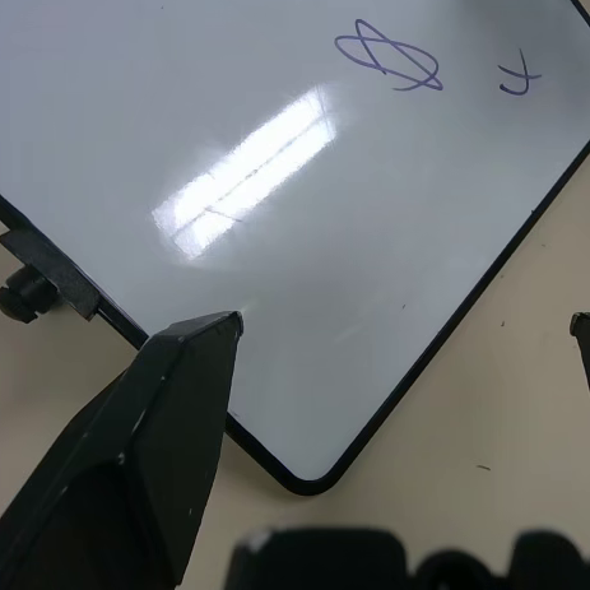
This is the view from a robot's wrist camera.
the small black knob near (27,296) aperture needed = 14 mm
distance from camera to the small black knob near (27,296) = 138 mm
